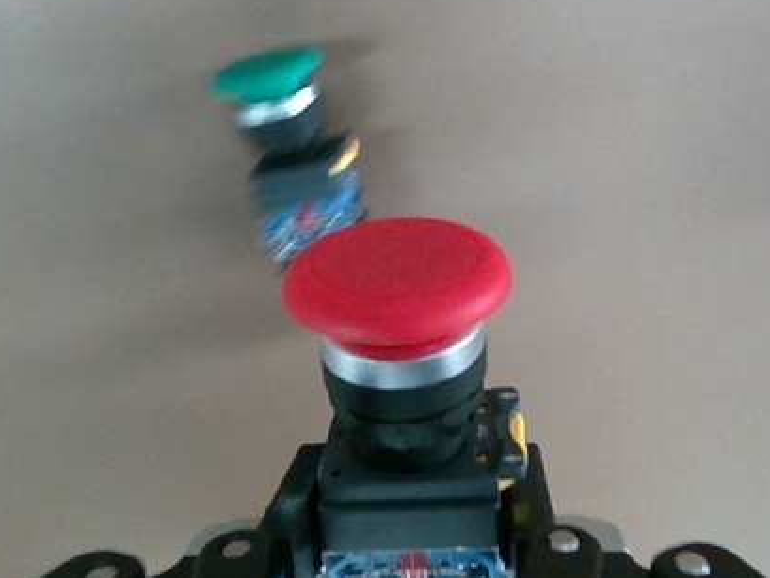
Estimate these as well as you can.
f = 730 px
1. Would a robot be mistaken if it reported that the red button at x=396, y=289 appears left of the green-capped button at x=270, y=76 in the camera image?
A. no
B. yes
B. yes
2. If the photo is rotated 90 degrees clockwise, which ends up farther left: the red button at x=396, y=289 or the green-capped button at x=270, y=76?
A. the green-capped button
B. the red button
B. the red button
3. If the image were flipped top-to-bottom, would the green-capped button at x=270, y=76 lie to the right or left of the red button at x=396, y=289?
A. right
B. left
B. left
